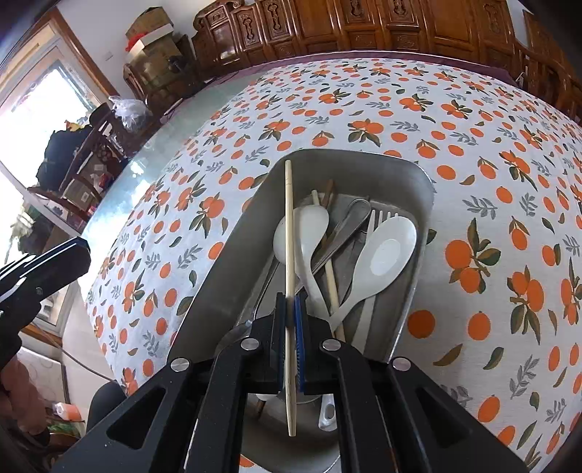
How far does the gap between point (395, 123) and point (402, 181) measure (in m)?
0.15

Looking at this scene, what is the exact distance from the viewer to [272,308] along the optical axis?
0.572ft

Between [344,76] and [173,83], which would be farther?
[173,83]

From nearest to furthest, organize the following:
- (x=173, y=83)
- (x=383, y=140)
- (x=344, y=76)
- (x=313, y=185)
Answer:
(x=313, y=185), (x=383, y=140), (x=344, y=76), (x=173, y=83)

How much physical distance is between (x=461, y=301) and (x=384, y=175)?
112 mm

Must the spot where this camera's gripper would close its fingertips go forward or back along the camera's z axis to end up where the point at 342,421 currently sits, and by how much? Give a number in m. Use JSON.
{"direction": "back", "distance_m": 0.080}

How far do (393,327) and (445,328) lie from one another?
4.1 centimetres

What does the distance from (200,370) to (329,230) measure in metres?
0.15

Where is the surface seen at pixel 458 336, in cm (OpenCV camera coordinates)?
(11.9, 6.3, 11.4)

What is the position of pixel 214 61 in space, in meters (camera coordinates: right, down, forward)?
(-0.580, -1.425, 1.222)

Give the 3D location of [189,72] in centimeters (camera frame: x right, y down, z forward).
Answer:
(-78.6, -135.8, 123.6)

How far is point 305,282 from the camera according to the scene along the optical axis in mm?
153

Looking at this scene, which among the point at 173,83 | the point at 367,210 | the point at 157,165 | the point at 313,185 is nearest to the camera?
the point at 367,210

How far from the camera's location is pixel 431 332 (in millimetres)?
125

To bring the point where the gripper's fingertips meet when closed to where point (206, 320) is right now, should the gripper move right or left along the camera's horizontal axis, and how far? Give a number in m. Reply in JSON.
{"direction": "left", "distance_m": 0.061}

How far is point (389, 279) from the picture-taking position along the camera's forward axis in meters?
0.14

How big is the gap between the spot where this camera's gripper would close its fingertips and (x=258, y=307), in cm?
5.7

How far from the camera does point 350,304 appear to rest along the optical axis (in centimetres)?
14.3

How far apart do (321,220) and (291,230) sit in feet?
0.10

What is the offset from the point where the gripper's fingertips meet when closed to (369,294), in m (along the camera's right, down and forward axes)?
(0.054, -0.003, 0.015)

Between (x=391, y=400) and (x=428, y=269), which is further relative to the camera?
(x=428, y=269)

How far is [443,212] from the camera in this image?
162 millimetres

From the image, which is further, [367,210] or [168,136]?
[168,136]

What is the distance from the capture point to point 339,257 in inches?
6.87

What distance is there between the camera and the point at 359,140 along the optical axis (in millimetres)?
239

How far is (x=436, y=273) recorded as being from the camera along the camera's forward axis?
143 millimetres

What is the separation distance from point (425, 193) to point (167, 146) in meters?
0.58
